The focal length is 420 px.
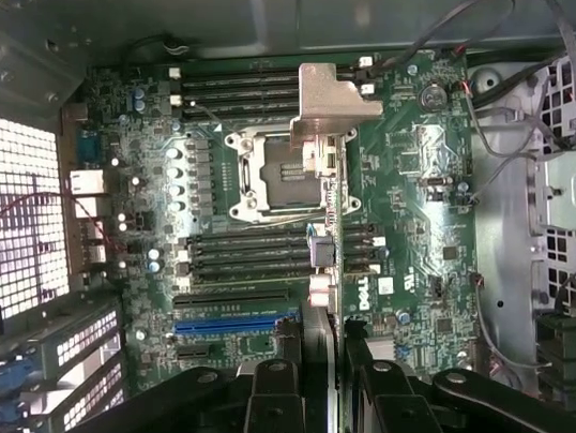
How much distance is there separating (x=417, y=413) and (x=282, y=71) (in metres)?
0.289

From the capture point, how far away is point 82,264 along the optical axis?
315 millimetres

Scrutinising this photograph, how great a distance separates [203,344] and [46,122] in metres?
0.197

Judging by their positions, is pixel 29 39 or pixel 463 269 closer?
pixel 29 39

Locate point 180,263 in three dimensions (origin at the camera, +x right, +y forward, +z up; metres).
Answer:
(-0.081, 0.321, -0.035)

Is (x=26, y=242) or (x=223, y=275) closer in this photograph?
(x=26, y=242)

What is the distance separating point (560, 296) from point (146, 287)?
1.042 feet

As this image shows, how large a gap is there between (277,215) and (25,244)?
0.555 ft

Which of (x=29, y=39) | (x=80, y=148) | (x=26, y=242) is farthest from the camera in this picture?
(x=80, y=148)

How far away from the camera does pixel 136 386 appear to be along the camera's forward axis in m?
0.341

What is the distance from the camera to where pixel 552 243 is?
0.334 m

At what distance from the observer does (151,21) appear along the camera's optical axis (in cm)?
25.9

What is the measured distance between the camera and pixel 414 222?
13.11 inches

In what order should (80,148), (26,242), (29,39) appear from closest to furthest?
1. (29,39)
2. (26,242)
3. (80,148)

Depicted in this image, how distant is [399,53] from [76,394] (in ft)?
1.073

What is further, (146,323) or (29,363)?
(146,323)

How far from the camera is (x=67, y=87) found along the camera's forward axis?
272mm

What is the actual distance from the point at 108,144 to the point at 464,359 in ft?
1.087

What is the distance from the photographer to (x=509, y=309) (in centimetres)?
35.0

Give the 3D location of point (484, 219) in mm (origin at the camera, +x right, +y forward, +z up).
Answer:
(163, 344, -2)

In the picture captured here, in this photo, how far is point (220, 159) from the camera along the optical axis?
331 mm

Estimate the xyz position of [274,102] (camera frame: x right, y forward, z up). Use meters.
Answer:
(-0.010, 0.328, 0.089)

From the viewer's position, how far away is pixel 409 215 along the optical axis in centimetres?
33.3
